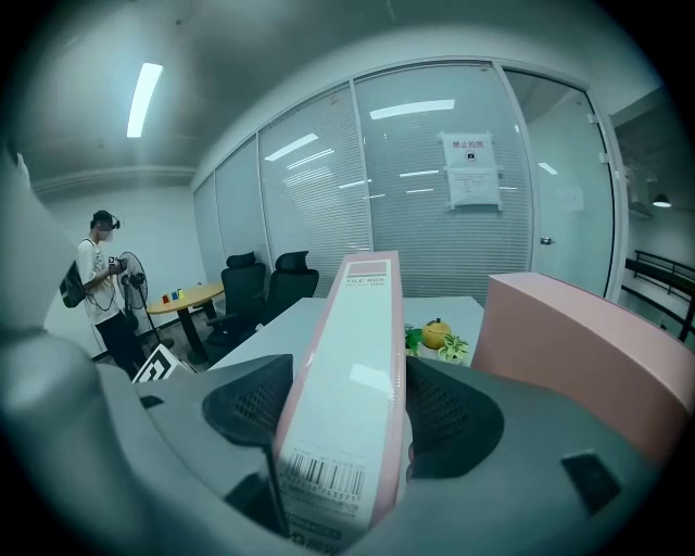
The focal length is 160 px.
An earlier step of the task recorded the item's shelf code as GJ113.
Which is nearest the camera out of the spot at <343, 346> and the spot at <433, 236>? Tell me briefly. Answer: Closer: the spot at <343, 346>
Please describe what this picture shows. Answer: A gripper holds a pink and white box above a pale table in an office with glass partitions, while a person wearing a cap stands near a fan on the left.
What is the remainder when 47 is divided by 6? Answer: The remainder is 5.
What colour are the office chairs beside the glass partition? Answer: Black
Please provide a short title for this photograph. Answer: Gripper Holding a Box in an Office
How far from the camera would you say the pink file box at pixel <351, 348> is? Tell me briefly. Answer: It's 3 in away.
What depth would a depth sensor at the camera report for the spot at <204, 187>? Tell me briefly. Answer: Its depth is about 80 in.
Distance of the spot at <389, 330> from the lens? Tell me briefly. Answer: Depth: 4 in.
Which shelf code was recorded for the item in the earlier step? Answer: The recorded shelf code was GJ113.
